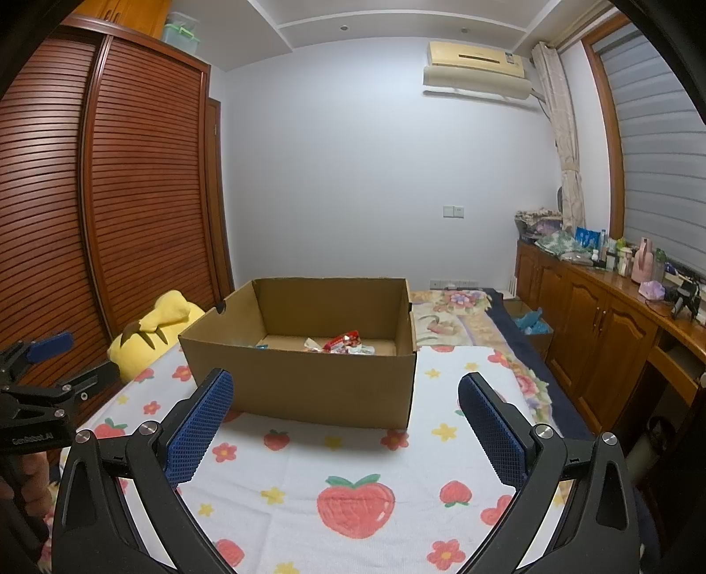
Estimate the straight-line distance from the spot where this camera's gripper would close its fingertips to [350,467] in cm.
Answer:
20.8

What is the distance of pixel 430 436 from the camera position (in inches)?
11.51

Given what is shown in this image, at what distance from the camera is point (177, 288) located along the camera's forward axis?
1.050 metres

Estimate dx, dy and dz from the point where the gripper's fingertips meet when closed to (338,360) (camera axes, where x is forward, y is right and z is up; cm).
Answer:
(14.4, -0.9, -3.3)

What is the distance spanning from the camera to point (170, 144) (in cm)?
88.2

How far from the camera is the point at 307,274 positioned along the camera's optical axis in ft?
7.606

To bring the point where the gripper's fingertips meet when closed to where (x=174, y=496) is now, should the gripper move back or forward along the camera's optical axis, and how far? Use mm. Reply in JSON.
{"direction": "back", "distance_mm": 88}

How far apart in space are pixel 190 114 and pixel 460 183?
6.165 feet

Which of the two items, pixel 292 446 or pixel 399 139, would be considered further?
pixel 399 139

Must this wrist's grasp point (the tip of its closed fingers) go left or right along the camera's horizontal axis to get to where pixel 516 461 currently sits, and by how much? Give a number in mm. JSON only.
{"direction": "right", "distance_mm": 50}

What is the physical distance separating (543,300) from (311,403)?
72.59 inches

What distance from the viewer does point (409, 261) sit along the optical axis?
7.047ft

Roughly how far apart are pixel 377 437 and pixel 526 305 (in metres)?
1.995

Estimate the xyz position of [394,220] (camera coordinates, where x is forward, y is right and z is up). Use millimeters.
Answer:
(2046, 378, 569)

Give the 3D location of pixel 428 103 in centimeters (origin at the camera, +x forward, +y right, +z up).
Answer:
(165.8, 64.3, 147.1)

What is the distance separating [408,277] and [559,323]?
1254 millimetres

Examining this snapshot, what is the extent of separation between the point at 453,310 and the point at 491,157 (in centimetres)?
138.1

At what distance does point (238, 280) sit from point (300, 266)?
660mm

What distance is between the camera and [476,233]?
6.452 ft

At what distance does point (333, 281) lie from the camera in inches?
19.60

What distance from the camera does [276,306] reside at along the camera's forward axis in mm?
531

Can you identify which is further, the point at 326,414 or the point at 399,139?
the point at 399,139

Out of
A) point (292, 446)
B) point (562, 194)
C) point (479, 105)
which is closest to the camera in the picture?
point (292, 446)

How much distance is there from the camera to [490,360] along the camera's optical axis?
41.7 centimetres

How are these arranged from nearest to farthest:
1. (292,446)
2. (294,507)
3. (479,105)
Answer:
(294,507)
(292,446)
(479,105)

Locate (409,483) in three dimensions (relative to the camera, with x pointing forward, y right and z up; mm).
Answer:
(233, 68, -204)

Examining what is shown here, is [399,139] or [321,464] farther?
[399,139]
